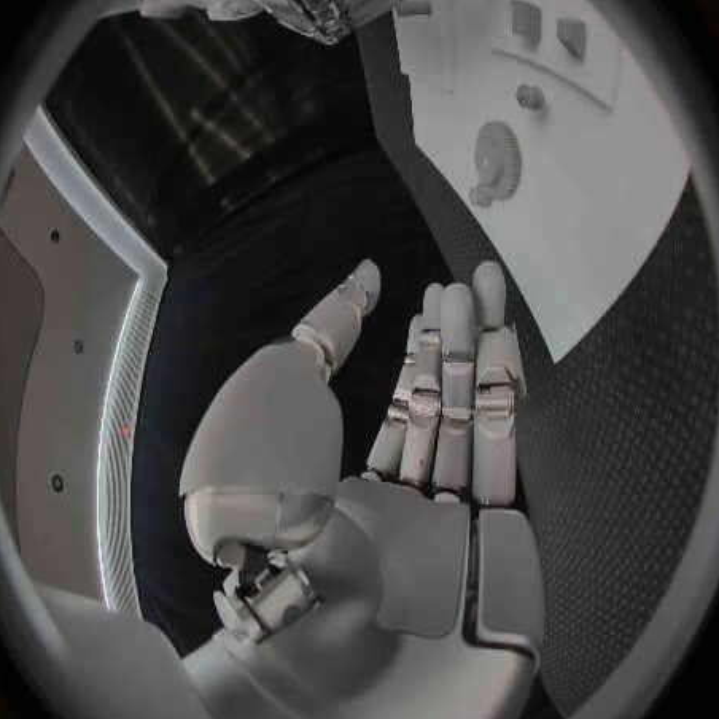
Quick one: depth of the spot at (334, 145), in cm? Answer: Approximately 116.0 cm.
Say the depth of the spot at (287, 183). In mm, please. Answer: Around 1306 mm.
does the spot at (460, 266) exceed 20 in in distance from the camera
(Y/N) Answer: N
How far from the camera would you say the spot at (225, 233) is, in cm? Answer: That's 132.5 cm.
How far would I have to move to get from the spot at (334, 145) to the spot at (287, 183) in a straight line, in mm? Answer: It comes to 409 mm.
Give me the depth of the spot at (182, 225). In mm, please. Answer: Maybe 1200 mm.
